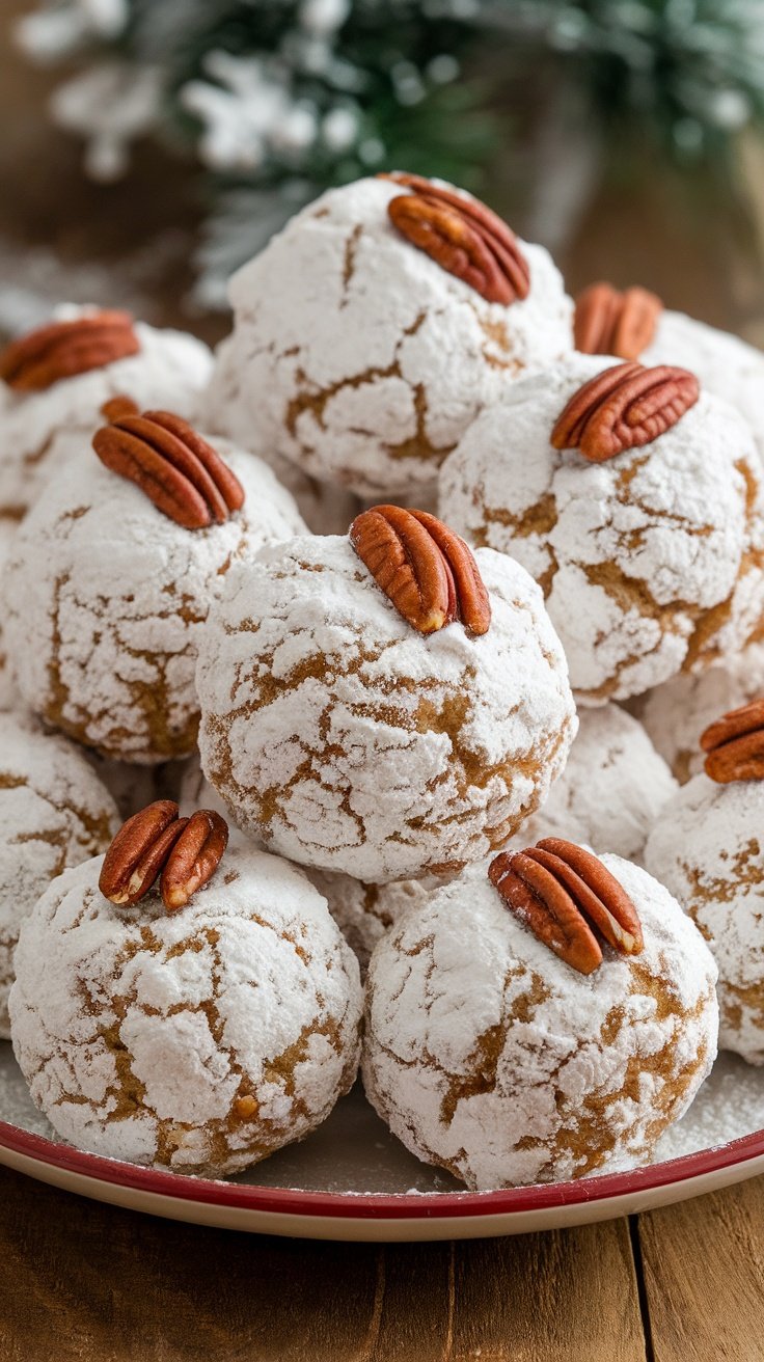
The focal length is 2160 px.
### Roughly how long would you say the pecan half at (568, 900) is? Tell me briefly.
2.2 cm or so.

### gripper aperture needed for the pecan snowball cookie at (382, 699)? Tell me briefly.
Around 4.9 cm across.

### how wide the pecan half at (568, 900) is? Tell me briefly.
I'd put it at 1.3 cm.

### What distance separates the pecan snowball cookie at (382, 699) from the pecan half at (568, 900)? Tell me briefly.
It comes to 3.6 cm.

